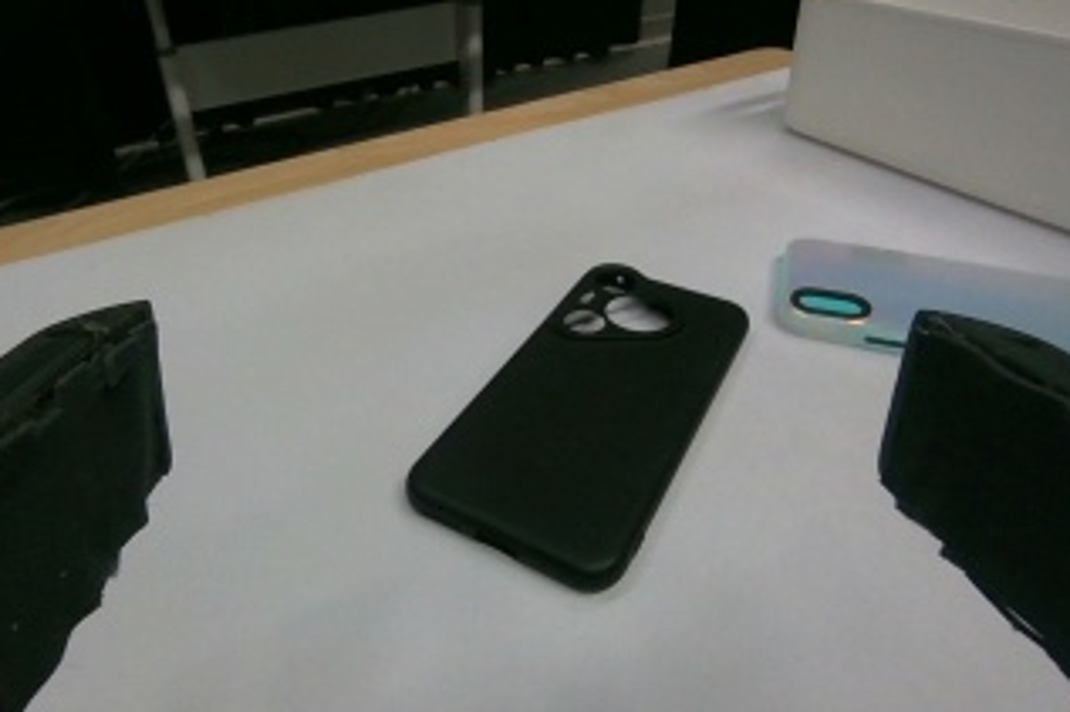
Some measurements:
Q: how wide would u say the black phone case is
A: 7.4 cm
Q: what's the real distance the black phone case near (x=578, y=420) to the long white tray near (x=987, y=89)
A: 30.8 cm
